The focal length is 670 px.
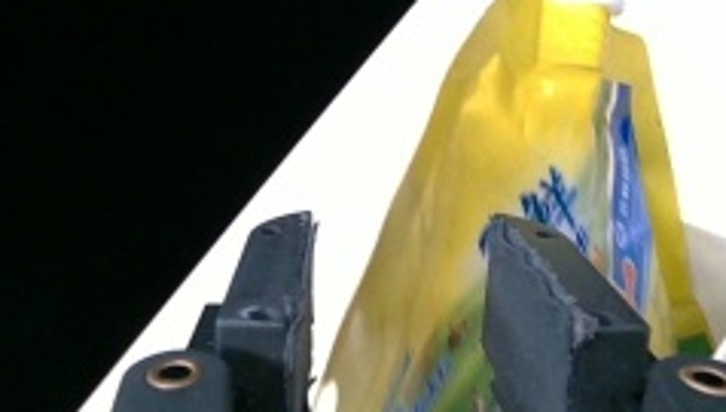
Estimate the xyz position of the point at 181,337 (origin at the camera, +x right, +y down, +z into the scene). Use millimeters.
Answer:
(-124, 90, 447)

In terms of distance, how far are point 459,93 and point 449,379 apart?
6.3 cm

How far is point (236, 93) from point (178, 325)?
0.725 metres

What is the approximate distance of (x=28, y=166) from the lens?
917 millimetres

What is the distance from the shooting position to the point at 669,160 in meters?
0.209

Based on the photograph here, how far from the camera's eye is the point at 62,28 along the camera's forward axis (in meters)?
0.898

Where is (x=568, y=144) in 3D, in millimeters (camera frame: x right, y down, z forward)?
(46, -14, 152)

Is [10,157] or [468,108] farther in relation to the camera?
[10,157]

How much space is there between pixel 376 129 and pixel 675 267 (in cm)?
28.3

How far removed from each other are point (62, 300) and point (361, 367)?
3.282ft

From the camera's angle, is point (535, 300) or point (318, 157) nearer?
point (535, 300)

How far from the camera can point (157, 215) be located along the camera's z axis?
1074 mm

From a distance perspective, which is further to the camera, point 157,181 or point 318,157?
point 157,181

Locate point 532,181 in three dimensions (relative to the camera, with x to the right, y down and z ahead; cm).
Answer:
(3.7, -0.5, 14.8)

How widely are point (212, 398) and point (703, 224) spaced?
19.6cm

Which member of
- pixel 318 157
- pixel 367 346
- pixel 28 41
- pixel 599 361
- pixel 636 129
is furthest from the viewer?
pixel 28 41

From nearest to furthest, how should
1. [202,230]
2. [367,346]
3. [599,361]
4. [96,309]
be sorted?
[599,361] < [367,346] < [96,309] < [202,230]

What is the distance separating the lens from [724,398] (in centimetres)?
6.8

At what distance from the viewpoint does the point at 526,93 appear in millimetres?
145

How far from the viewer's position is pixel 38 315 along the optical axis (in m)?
0.980

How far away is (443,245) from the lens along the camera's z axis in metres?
0.139

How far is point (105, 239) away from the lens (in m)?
1.021

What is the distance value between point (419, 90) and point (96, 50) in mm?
635
